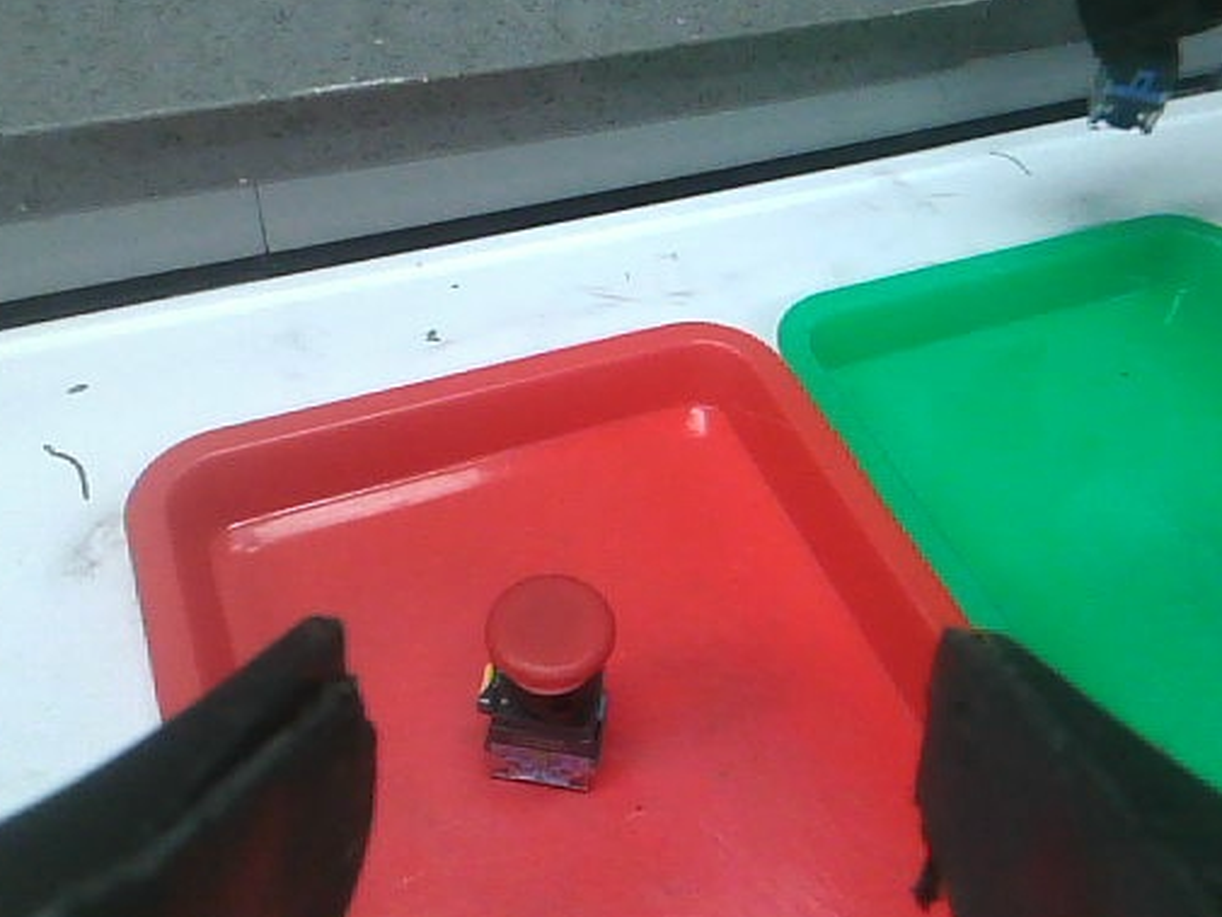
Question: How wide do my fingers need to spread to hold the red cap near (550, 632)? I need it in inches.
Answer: I'd estimate 1.5 inches.

